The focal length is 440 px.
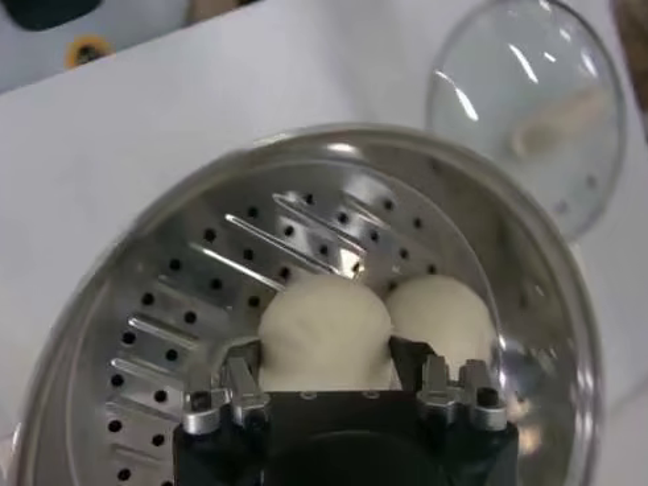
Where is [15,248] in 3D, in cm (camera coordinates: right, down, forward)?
(-24.3, 0.5, 33.4)

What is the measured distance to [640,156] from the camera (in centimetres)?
57.2

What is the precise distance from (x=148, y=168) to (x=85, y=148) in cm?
5.1

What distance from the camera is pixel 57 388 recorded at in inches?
7.80

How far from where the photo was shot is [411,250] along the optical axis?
0.29m

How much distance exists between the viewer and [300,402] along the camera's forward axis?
0.516ft

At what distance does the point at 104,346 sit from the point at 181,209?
0.08 m

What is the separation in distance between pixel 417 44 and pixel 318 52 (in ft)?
0.37

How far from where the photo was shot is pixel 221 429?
14.4cm

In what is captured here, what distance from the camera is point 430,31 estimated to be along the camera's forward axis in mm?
468

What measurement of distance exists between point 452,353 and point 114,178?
0.30 m

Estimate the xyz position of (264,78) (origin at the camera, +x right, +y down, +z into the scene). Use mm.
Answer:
(-56, -154, 409)

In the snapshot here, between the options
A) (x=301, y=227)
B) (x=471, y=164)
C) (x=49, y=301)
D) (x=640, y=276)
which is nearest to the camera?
(x=471, y=164)

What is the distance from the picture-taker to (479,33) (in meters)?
0.49

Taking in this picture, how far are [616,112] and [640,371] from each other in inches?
13.04

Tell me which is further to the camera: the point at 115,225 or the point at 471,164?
the point at 115,225

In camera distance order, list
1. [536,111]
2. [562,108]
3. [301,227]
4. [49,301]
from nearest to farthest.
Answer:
[301,227] → [49,301] → [562,108] → [536,111]

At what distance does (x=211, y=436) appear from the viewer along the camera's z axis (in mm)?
140

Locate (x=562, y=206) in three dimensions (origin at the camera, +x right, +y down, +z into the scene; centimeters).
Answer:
(28.4, -4.3, 52.7)

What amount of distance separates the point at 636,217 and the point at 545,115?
0.23m

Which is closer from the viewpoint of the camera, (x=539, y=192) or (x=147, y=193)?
(x=147, y=193)

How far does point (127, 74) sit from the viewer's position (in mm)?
367

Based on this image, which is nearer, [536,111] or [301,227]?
[301,227]
